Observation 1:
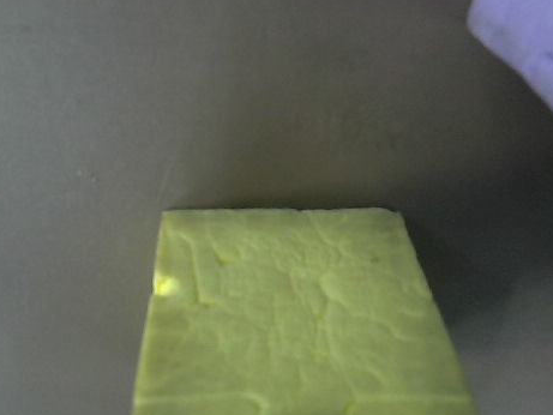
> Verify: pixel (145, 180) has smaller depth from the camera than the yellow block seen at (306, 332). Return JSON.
{"answer": false}
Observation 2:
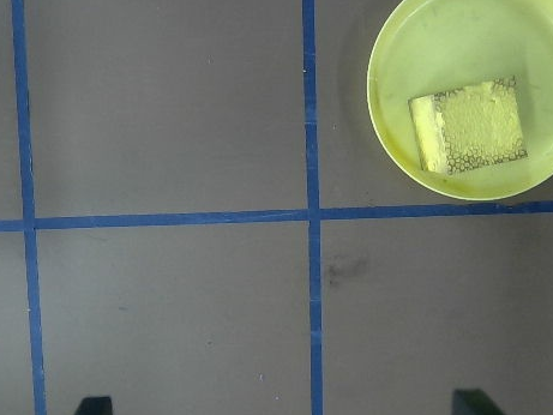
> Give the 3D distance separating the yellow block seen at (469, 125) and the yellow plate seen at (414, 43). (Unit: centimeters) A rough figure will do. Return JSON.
{"answer_cm": 9}
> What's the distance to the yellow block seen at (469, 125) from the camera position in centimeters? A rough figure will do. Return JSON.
{"answer_cm": 41}
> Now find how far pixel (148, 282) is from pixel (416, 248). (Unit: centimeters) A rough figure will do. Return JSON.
{"answer_cm": 23}
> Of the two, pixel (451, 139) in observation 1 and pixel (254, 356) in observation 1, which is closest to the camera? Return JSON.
{"answer": "pixel (254, 356) in observation 1"}
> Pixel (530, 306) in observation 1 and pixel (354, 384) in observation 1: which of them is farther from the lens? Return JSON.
{"answer": "pixel (530, 306) in observation 1"}
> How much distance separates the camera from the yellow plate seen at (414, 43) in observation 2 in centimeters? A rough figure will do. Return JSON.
{"answer_cm": 46}
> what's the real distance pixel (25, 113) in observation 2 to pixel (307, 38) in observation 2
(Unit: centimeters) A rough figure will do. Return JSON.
{"answer_cm": 24}
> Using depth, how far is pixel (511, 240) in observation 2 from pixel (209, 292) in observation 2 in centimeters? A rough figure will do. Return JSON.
{"answer_cm": 26}
